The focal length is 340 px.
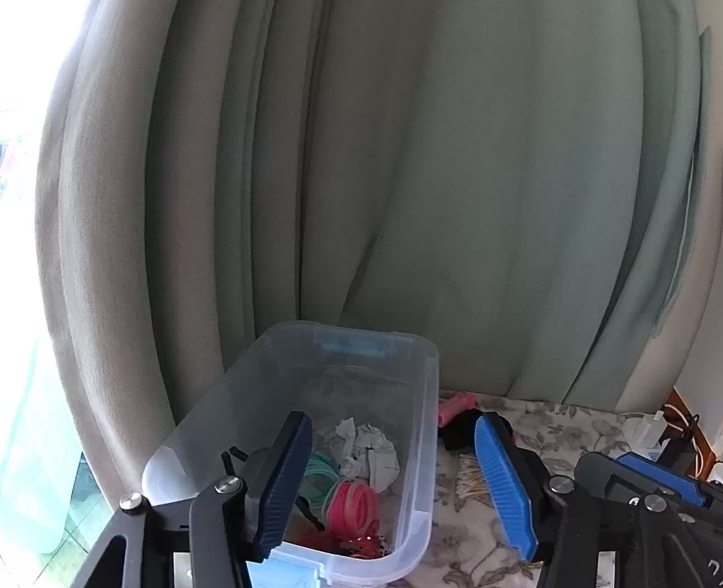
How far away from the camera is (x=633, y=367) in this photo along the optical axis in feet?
1.421

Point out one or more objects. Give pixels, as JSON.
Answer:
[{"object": "black headband", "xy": [228, 462]}, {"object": "red hair clip", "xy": [360, 544]}, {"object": "clear plastic bin", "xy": [421, 483]}]

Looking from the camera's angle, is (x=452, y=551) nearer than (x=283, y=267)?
Yes

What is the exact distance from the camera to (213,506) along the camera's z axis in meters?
0.062

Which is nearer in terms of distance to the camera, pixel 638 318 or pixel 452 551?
pixel 452 551

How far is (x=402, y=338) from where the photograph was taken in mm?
361

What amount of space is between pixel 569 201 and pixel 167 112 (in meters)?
0.437

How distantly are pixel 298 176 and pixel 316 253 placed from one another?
4.36 inches

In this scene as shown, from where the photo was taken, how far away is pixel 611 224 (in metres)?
0.339

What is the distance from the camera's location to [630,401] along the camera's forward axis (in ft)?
1.491

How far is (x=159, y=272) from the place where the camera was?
244mm

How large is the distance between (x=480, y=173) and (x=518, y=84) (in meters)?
0.129

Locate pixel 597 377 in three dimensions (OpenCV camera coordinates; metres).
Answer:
(0.377, 0.125, 0.442)

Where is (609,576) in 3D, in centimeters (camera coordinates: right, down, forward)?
(25.2, 28.5, 18.7)

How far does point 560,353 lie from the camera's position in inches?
17.00

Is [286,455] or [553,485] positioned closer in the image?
[553,485]

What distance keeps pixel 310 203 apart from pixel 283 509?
0.412m

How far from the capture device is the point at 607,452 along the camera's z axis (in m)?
0.369
